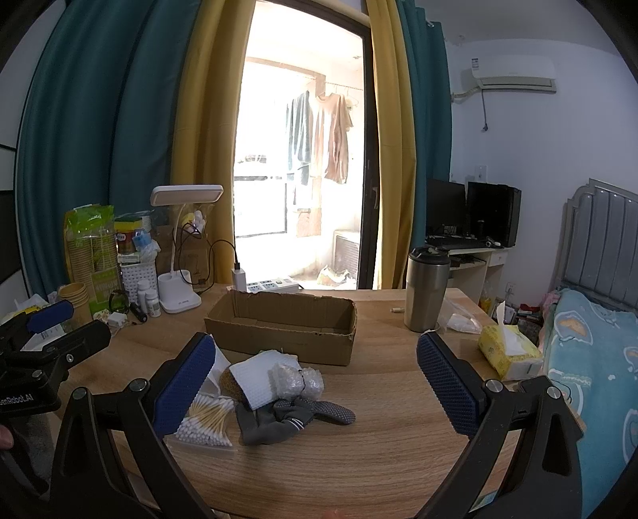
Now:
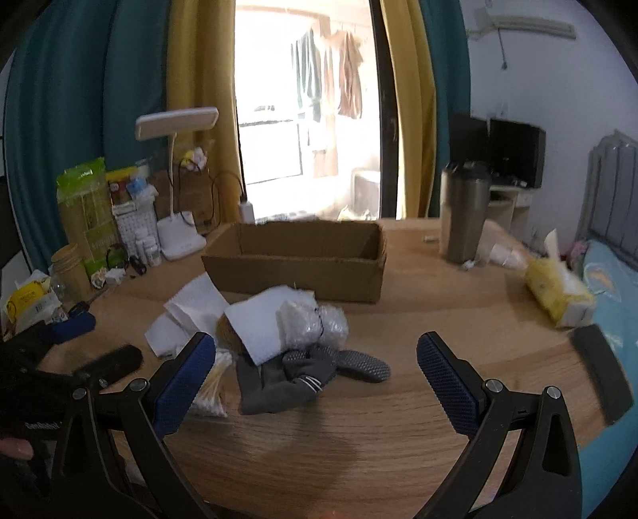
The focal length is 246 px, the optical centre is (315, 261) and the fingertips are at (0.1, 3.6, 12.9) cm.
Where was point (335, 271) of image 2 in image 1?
[314, 341]
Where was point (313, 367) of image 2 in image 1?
[297, 412]
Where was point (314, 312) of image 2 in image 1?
[298, 373]
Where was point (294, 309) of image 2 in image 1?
[284, 370]
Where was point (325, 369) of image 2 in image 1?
[306, 414]
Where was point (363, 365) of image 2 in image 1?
[334, 412]
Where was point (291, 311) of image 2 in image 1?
[281, 372]
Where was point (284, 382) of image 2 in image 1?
[275, 422]
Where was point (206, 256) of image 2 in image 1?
[208, 319]
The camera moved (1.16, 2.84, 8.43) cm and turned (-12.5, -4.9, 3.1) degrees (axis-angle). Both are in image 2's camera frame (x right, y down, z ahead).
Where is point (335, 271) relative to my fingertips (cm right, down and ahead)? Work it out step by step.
Match in image 1: (314, 341)
Lens distortion: too large to triangulate
Depth by eye ≈ 29.5 cm
Right of the camera = (x − centre x) × depth / focal length = (335 − 315) × 29.5 / 246 = 2.4 cm
Down from the camera = (y − centre y) × depth / focal length = (271 − 261) × 29.5 / 246 = 1.2 cm
Offset = (right, down, depth) − fingertips = (2.4, 1.2, 29.5) − (0.1, 3.6, 12.9) = (2.3, -2.4, 16.6) cm
Between the fingers? no
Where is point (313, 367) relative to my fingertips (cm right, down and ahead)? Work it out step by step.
Match in image 1: (297, 412)
Lens distortion: too large to triangulate
Depth by eye ≈ 20.6 cm
Right of the camera ≈ -0.1 cm
Down from the camera ≈ 9.5 cm
Offset = (right, down, depth) − fingertips = (-0.1, 9.5, 20.6) − (0.1, 3.6, 12.9) = (-0.2, 5.9, 7.7) cm
Between the fingers? no
